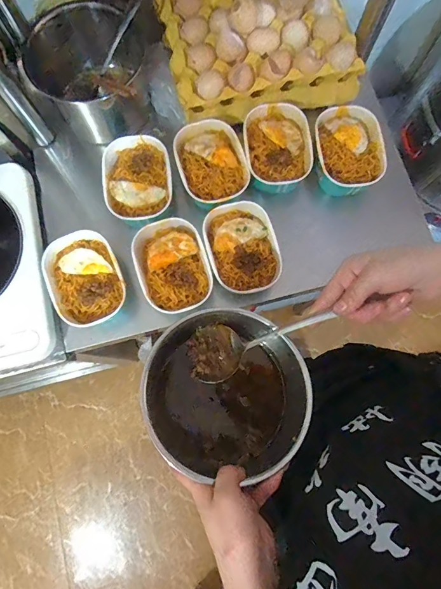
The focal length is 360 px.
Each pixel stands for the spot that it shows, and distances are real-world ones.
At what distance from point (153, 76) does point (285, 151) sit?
0.812 ft

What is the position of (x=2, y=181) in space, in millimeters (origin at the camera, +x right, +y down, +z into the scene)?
(-331, -171, 541)

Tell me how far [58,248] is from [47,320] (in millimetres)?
105

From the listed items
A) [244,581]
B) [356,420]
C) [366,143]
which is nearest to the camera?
[244,581]

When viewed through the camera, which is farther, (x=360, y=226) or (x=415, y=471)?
(x=360, y=226)

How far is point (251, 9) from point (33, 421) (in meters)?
1.264

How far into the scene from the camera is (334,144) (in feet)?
1.817

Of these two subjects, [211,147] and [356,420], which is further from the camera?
[211,147]

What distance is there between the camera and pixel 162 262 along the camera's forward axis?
511mm

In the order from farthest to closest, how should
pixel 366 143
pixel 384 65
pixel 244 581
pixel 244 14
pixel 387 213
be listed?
1. pixel 384 65
2. pixel 387 213
3. pixel 366 143
4. pixel 244 14
5. pixel 244 581

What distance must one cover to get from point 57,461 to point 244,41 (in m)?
1.262

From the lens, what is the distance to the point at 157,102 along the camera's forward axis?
0.593 meters

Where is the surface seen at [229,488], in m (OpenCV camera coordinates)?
(0.008, 0.166, 0.305)

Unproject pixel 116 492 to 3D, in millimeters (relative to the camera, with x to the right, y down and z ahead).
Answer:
(-337, 642, 1156)

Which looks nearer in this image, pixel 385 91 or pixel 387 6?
pixel 387 6

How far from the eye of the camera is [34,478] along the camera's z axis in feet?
3.788

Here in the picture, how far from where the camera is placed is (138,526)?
1.138m

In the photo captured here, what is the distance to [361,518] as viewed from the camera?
0.254m

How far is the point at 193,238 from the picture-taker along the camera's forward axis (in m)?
0.519

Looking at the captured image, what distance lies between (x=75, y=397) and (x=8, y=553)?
1.596 feet

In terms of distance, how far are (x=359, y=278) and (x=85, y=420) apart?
3.702 ft

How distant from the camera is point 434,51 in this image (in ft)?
2.974

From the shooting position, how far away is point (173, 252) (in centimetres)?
50.9
